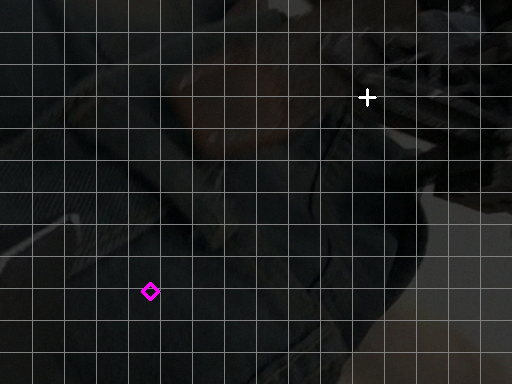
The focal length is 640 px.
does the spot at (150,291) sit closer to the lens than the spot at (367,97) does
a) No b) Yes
b

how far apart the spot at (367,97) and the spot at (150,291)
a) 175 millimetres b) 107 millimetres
b

